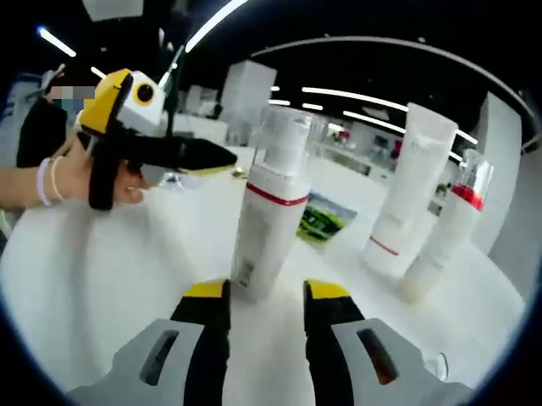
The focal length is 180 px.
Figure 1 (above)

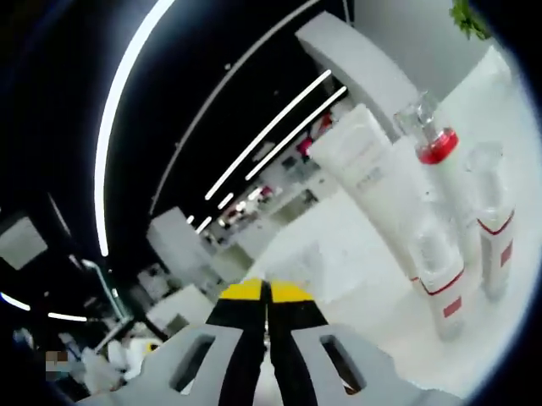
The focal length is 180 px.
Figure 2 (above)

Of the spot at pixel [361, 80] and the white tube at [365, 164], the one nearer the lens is the white tube at [365, 164].
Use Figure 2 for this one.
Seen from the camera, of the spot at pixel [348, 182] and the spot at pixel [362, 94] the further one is the spot at pixel [362, 94].
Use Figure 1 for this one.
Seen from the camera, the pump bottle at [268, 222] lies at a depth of 91 millimetres.
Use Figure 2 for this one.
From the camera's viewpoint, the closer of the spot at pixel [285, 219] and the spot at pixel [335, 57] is the spot at pixel [335, 57].
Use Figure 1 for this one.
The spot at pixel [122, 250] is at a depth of 126 millimetres.
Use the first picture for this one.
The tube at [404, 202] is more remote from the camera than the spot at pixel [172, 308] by 38 millimetres.
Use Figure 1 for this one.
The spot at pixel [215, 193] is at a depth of 275 millimetres.
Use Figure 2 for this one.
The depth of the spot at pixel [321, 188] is 2121 millimetres.
